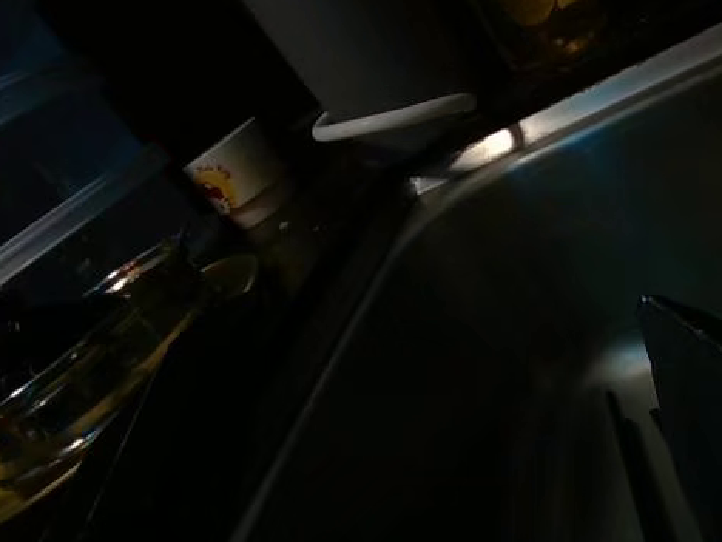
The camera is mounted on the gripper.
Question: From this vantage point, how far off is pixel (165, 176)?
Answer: Around 58.9 centimetres.

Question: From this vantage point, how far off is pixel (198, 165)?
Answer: Around 55.4 centimetres.

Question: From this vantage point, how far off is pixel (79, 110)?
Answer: Around 57.8 centimetres.

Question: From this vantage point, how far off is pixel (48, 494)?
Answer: Around 30.6 centimetres.

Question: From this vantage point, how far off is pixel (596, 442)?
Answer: Around 41.5 centimetres.

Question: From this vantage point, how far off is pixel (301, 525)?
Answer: Around 28.1 centimetres.

